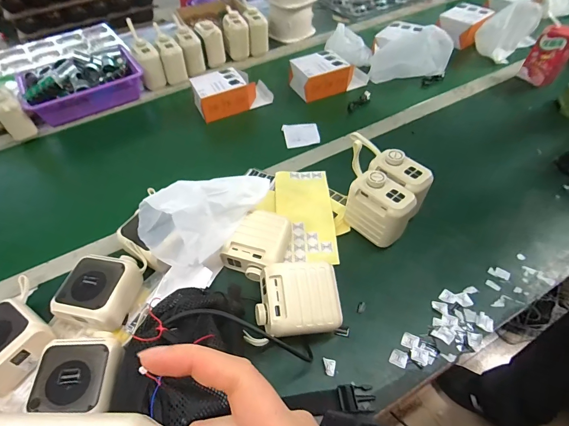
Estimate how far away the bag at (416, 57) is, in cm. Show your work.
Edge pixels: (370, 59), (453, 49)
True span ≈ 20.2 cm
Span in pixels = √((453 - 370)² + (59 - 49)²) = 84 px
Focal length ≈ 320 px
Depth = focal length · true span / span in pixels = 320 · 20.2 / 84 = 77.0 cm
